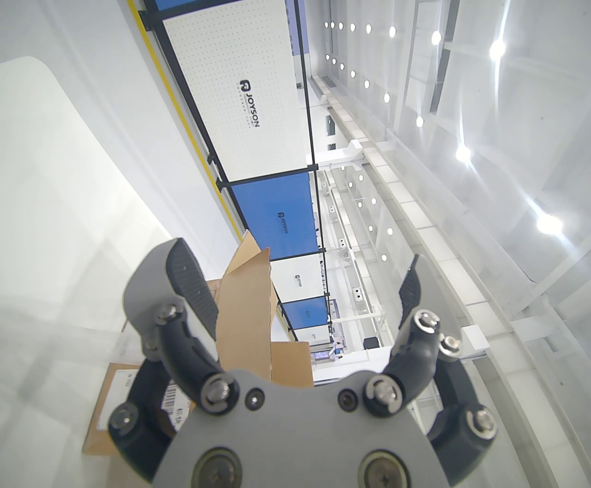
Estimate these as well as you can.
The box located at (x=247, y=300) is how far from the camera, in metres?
0.300 m

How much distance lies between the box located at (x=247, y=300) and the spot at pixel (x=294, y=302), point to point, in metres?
3.892 m

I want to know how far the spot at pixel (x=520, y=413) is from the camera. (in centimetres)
331.4 cm

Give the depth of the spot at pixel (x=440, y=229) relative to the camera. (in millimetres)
5554 mm

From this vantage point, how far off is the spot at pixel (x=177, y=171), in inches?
65.9 in

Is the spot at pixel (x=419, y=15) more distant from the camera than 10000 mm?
No

